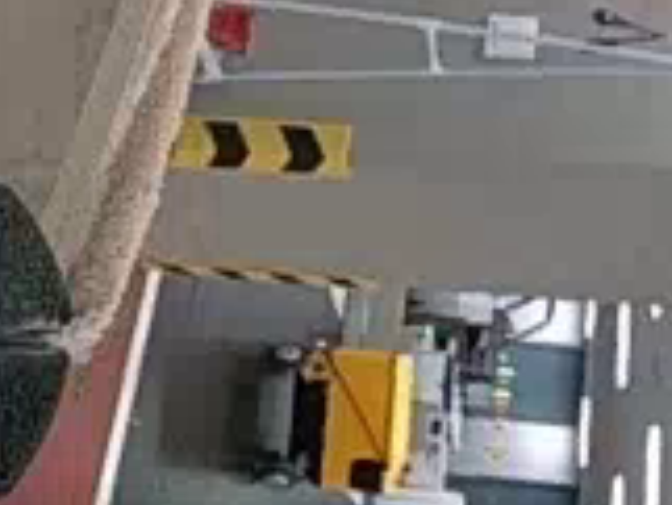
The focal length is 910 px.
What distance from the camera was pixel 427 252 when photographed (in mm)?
2614

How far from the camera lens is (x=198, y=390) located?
147.22 inches

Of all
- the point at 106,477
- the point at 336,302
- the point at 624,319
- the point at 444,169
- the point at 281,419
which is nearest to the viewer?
the point at 444,169

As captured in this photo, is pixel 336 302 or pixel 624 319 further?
pixel 624 319

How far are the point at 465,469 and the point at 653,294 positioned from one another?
11949 mm

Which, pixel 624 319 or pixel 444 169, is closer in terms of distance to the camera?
pixel 444 169

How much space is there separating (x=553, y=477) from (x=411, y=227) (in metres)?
12.349

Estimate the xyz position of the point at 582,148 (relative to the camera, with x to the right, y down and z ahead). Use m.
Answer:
(0.571, -0.239, 2.106)

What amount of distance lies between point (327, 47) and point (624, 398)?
910.8 cm

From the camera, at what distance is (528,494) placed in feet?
45.330

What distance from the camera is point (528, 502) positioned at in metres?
13.771

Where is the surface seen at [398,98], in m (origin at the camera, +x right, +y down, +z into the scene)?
(0.154, -0.369, 2.231)

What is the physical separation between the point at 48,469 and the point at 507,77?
5.382ft

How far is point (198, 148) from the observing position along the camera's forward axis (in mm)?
2307

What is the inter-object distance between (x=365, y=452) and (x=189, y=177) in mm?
2481

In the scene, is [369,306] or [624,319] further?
[624,319]

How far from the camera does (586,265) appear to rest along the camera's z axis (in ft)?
8.332

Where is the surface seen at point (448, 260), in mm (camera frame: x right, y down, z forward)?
(329, 28, 2632)

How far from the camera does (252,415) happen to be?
455.9 centimetres

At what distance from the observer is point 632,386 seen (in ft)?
32.313

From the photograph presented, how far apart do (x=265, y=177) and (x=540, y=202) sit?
2.303ft

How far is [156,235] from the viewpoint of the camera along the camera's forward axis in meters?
2.800

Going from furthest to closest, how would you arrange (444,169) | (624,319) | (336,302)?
(624,319) > (336,302) > (444,169)
